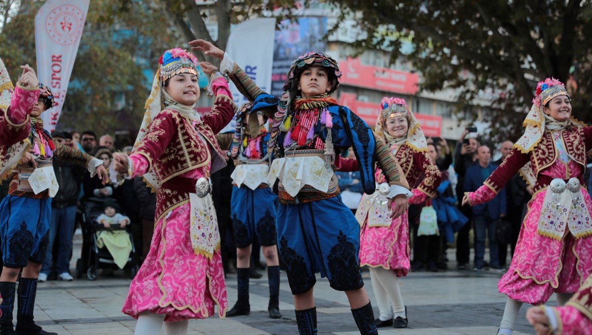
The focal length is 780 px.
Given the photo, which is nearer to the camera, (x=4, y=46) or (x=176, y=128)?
(x=176, y=128)

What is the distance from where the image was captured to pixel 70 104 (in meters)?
27.7

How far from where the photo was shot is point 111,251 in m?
11.2

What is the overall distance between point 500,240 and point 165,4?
23.5 feet

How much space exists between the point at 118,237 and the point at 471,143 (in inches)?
243

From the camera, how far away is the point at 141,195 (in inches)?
464

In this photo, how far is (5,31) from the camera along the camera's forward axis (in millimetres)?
22312

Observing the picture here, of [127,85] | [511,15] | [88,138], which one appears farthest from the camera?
[127,85]

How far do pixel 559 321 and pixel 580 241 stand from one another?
342cm

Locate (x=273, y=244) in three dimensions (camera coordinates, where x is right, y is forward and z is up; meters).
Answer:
(-0.23, 7.95, -0.79)

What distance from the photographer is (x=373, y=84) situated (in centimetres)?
4741

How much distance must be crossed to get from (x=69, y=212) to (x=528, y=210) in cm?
699

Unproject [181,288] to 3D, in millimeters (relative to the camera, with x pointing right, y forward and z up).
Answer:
(-692, 4691, -734)

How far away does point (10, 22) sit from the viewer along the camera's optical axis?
73.1 ft

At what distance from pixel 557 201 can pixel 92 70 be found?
21.4 m

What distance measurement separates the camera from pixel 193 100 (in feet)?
16.7

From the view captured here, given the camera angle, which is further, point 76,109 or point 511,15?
point 76,109

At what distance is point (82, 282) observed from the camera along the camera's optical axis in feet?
35.7

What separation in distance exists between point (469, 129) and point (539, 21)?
5.72 metres

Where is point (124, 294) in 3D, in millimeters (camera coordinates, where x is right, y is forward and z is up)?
(-2089, 9445, -1549)

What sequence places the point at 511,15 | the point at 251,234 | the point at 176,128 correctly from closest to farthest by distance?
the point at 176,128 → the point at 251,234 → the point at 511,15

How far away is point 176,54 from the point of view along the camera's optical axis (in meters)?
5.15

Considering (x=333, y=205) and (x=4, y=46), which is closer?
(x=333, y=205)
